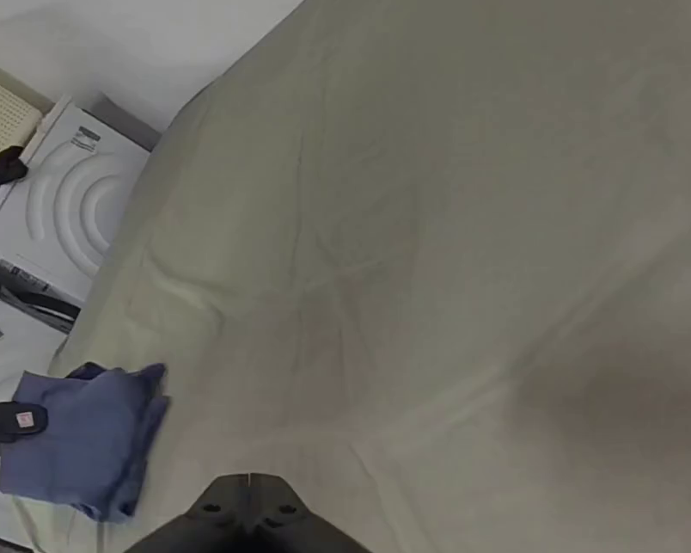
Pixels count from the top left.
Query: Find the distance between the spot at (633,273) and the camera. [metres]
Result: 0.19m
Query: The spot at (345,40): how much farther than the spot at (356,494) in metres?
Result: 0.35m
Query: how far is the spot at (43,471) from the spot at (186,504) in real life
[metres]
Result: 0.25m
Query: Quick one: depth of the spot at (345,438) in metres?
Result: 0.27m
